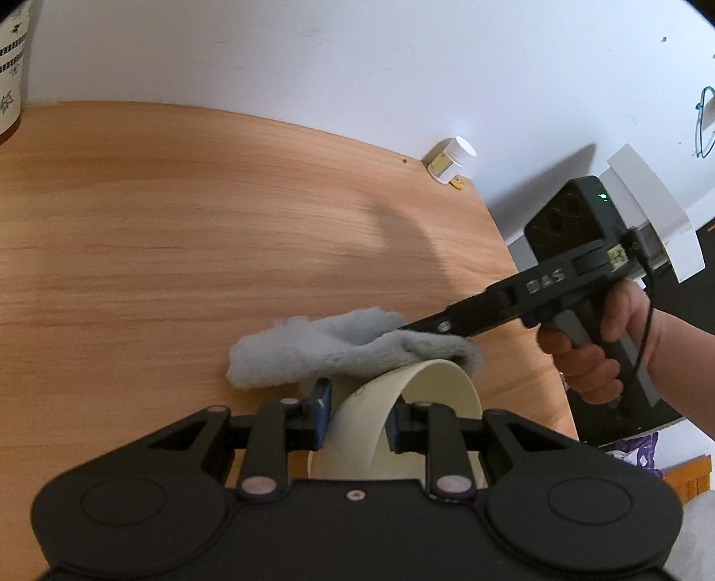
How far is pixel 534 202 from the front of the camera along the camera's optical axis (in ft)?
2.249

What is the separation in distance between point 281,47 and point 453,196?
34.2 centimetres

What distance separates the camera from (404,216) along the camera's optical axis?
43.0cm

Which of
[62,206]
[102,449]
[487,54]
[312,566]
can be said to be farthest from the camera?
[487,54]

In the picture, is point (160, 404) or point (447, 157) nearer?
point (160, 404)

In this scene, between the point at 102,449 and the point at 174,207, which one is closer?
the point at 102,449

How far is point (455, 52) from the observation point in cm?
35.0

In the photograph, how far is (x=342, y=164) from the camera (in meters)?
0.426

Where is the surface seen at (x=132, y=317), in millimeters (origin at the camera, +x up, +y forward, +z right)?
(-22, 222, -159)

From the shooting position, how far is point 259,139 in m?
0.379

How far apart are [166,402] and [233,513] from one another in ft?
0.632

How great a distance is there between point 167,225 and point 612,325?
35.5 cm

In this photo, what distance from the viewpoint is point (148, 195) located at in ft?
0.905

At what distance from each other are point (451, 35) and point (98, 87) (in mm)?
419

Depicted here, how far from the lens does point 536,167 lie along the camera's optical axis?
0.581m

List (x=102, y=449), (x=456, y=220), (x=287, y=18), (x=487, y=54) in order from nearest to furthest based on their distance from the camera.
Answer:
1. (x=102, y=449)
2. (x=287, y=18)
3. (x=487, y=54)
4. (x=456, y=220)

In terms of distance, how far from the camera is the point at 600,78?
0.385 metres

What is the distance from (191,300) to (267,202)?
13.5cm

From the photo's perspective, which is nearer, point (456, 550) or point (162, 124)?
point (456, 550)

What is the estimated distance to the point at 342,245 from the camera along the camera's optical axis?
356mm

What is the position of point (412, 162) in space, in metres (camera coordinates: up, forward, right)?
(0.197, 0.514, 0.106)

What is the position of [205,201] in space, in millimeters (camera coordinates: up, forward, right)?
(82, 304, -134)

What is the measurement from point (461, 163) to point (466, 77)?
142 mm
